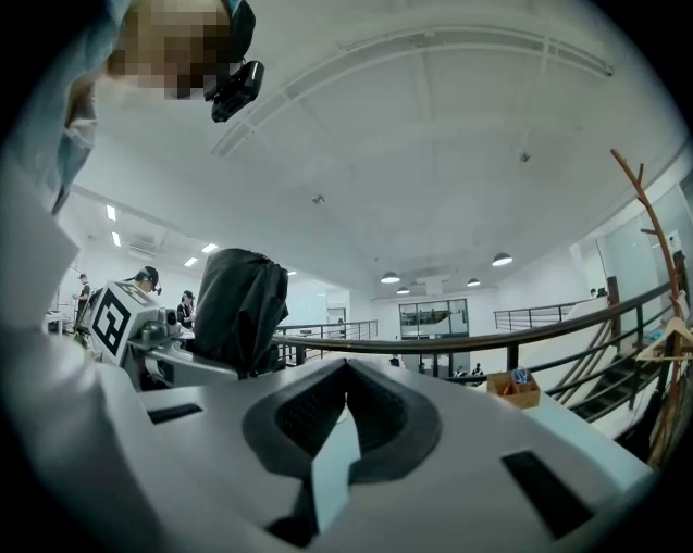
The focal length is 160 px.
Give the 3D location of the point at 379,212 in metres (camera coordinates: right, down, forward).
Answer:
(0.700, -1.389, 3.379)

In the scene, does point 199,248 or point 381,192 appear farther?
point 199,248

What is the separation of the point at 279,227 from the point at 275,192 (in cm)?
62.5

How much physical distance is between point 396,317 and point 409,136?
6.052 metres

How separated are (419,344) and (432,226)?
3.602 m

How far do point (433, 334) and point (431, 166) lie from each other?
6040mm

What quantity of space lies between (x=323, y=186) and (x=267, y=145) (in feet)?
3.814

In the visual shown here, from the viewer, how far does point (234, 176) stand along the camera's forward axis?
197.8 cm

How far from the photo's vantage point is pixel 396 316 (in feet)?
21.244

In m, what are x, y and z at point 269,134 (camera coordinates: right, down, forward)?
(-1.074, -1.958, 1.732)

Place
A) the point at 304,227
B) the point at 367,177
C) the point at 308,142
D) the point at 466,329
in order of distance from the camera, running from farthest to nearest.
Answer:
the point at 466,329
the point at 304,227
the point at 367,177
the point at 308,142

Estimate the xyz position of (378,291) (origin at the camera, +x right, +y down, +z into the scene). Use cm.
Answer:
(133.4, 64.6, 684.7)

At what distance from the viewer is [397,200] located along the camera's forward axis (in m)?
3.032

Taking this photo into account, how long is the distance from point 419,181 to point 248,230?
9.871ft

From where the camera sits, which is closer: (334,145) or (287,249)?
(334,145)

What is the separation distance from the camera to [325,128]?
174.9cm

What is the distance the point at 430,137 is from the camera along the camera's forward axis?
1.758m

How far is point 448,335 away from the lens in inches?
227.89

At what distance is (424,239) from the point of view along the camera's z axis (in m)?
4.180

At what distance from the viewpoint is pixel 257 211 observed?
2.405 m

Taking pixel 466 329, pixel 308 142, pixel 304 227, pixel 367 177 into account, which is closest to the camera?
pixel 308 142

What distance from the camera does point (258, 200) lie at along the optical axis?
2.386 m

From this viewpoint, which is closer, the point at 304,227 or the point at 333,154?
the point at 333,154
